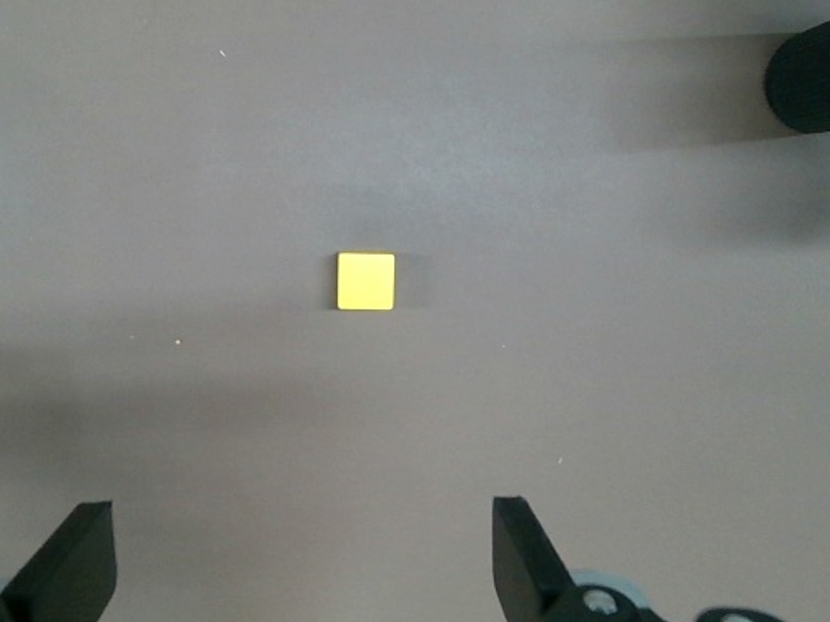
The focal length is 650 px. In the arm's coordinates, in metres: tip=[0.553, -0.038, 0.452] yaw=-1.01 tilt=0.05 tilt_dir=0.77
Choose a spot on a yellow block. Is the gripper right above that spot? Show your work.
Yellow block: at (366, 273)
Where the gripper would land: (335, 306)
Gap right in the image ~ 0.028 m
Gap up in the image ~ 0.034 m
Image right, in the arm's axes = (cos(yaw), sin(yaw)) = (cos(-1.01), sin(-1.01)) = (0.532, -0.847)
Image up, in the arm's axes = (-sin(yaw), cos(yaw)) = (0.847, 0.532)
Move = gap right * image right + gap up * image up = 0.028 * (0.532, -0.847) + 0.034 * (0.847, 0.532) = (0.044, -0.006) m
Goal = tip + move = (0.553, -0.038) + (0.044, -0.006) = (0.597, -0.044) m
Distance to move = sqrt(0.044**2 + (-0.006)**2) = 0.044 m
Lined up (within 0.02 m)? 0.044 >= 0.02, so no
